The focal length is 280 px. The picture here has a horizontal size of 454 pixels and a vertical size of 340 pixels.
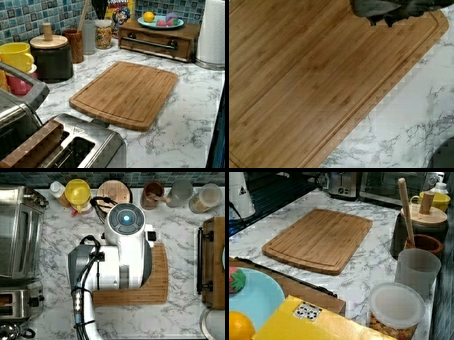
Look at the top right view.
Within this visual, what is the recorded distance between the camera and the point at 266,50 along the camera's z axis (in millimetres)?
444

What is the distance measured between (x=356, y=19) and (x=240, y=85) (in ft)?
0.706

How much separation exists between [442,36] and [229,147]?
377 mm

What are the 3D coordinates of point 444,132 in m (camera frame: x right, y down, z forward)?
(0.158, 0.075, 0.435)

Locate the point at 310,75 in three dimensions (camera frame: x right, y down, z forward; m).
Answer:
(-0.050, -0.013, 0.436)

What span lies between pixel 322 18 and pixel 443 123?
0.834ft

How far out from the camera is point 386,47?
0.442 meters

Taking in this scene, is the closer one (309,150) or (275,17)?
(309,150)

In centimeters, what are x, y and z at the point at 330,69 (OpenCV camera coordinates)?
(-1.7, -2.3, 43.7)

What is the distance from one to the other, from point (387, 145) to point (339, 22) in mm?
209

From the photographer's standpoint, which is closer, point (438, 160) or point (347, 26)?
point (438, 160)

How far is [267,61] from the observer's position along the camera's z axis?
0.441m

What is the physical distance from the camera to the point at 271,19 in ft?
1.482

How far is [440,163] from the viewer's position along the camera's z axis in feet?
1.315

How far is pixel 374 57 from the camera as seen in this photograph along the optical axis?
44.0cm

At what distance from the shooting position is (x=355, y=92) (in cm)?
43.2

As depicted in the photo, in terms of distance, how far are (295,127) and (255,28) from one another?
0.579 ft

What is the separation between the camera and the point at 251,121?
42.6 cm

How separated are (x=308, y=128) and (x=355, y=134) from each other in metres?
0.074

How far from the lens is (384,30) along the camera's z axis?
17.54 inches

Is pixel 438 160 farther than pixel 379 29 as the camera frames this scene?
No
